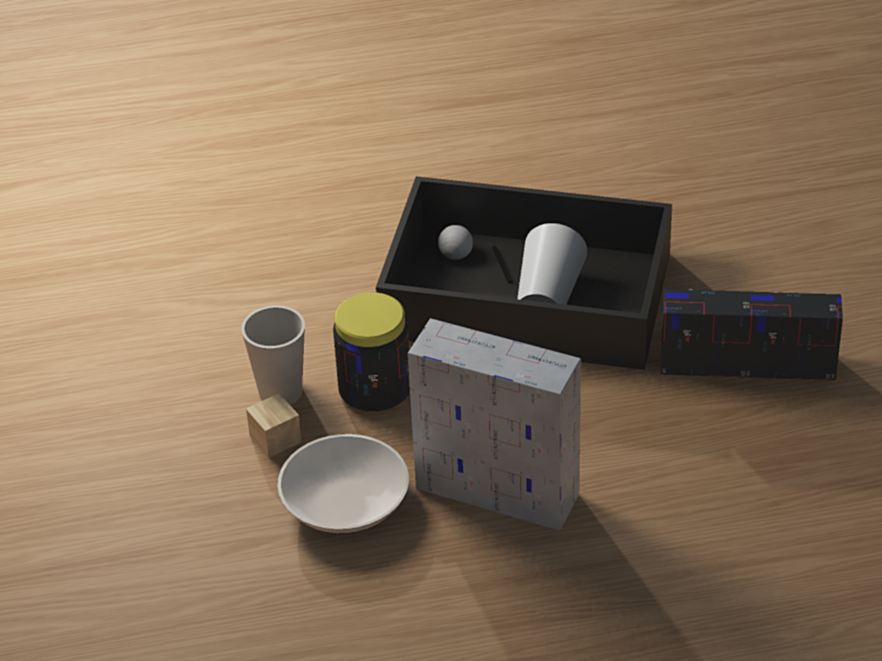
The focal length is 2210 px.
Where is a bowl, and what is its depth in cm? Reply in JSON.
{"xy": [343, 483], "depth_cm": 231.0}
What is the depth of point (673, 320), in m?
2.366
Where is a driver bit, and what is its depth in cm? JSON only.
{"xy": [501, 264], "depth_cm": 255.5}
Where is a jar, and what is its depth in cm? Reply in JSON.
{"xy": [371, 352], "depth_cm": 232.9}
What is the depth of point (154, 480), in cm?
232.8
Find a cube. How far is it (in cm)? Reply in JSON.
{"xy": [274, 425], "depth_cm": 232.5}
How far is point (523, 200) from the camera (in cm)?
255.5
